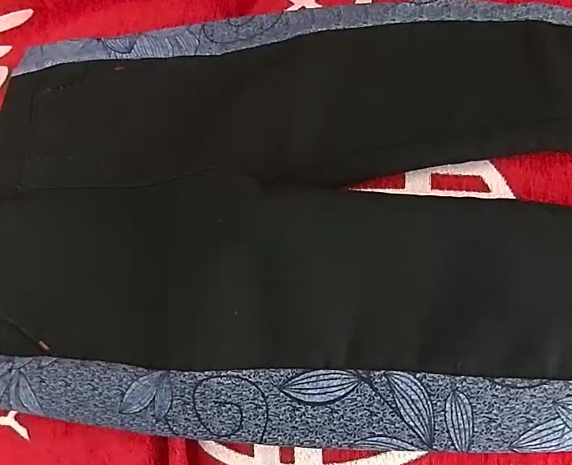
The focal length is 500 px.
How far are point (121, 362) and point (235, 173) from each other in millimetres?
159

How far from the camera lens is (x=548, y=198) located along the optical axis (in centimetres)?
32.4

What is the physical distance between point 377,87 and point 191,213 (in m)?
0.173

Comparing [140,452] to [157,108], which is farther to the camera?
[157,108]

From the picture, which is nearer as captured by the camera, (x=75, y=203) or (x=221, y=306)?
(x=221, y=306)

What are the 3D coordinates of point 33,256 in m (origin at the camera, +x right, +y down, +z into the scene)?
(-0.206, 0.010, 0.374)

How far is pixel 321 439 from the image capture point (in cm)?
30.0

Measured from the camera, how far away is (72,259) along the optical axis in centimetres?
36.6

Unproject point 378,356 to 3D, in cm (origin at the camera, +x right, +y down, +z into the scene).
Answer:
(5.7, 7.7, 30.1)

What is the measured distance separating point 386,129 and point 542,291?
0.162m

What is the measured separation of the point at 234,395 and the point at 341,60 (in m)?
0.279

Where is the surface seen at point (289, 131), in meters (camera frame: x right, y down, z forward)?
(0.002, -0.078, 0.383)

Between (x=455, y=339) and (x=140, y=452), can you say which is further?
(x=140, y=452)

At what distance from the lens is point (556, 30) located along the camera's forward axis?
37.5cm

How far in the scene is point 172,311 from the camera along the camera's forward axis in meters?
0.332

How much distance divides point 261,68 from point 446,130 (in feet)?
0.556

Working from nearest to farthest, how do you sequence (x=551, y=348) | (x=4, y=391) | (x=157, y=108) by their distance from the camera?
(x=551, y=348) → (x=4, y=391) → (x=157, y=108)

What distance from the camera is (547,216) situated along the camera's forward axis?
31.1 centimetres

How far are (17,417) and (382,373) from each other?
30.3 centimetres

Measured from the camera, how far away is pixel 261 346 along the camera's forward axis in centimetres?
31.4

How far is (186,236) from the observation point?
1.141 ft

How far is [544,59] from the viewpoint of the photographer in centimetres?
36.4

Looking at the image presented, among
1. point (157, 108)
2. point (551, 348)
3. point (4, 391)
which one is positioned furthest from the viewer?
point (157, 108)
